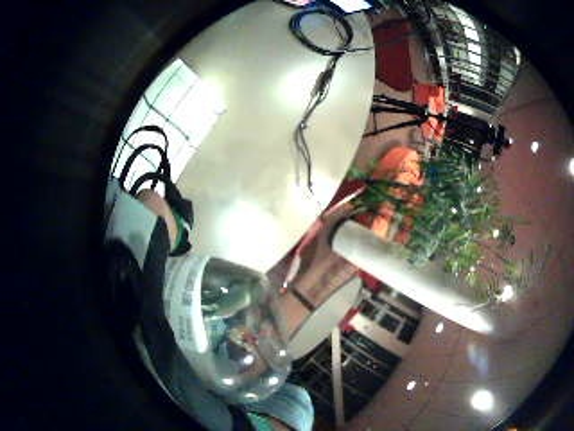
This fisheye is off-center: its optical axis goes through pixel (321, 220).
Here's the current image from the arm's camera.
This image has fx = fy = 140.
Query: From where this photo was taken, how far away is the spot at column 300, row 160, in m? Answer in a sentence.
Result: The spot at column 300, row 160 sits 0.262 m from the camera.
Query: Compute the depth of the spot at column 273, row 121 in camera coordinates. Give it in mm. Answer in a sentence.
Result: The spot at column 273, row 121 has a depth from the camera of 183 mm.
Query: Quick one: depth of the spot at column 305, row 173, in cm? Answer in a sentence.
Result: The spot at column 305, row 173 appears at a camera distance of 28.5 cm.
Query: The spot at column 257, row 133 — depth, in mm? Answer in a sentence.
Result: In this image, the depth of the spot at column 257, row 133 is roughly 177 mm.
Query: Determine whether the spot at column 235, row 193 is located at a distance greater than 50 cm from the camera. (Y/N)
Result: N
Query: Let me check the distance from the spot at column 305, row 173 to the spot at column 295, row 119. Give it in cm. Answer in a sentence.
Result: The spot at column 305, row 173 and the spot at column 295, row 119 sit about 11.4 cm from each other.
